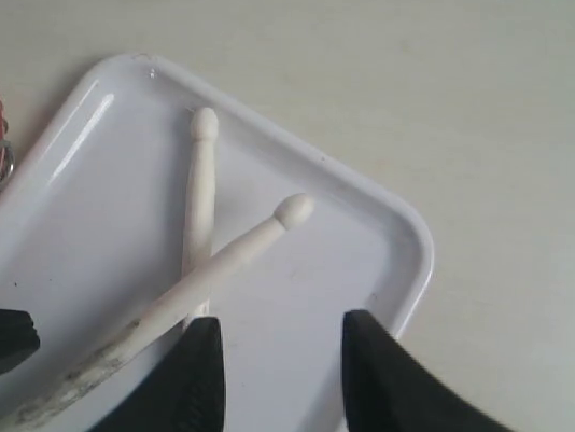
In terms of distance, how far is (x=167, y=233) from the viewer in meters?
0.264

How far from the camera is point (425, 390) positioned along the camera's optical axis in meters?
0.085

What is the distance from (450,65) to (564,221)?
0.336 ft

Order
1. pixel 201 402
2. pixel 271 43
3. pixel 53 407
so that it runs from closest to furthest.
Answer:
pixel 201 402 → pixel 53 407 → pixel 271 43

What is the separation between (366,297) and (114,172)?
0.141 meters

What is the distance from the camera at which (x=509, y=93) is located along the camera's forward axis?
29.3cm

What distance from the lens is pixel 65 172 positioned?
263mm

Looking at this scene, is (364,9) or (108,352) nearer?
(108,352)

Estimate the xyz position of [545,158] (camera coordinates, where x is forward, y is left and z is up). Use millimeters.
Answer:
(290, -138, 31)

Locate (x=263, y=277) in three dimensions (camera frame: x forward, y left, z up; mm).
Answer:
(264, 12, -31)

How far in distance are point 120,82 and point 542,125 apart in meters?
0.226

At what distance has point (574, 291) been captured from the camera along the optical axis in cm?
28.2

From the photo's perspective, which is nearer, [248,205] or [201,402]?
[201,402]

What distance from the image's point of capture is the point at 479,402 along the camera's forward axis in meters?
0.270

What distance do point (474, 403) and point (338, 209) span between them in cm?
11.6

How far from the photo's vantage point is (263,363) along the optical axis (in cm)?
25.9

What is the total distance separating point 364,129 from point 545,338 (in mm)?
140

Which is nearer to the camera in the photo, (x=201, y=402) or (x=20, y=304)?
(x=201, y=402)

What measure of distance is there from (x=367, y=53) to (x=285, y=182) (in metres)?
0.085

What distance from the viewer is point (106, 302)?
0.257 metres

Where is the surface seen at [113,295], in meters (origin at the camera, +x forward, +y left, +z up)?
(0.258, 0.085, -0.039)

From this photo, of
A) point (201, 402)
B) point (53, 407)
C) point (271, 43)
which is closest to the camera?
point (201, 402)

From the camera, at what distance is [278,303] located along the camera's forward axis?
0.263 metres
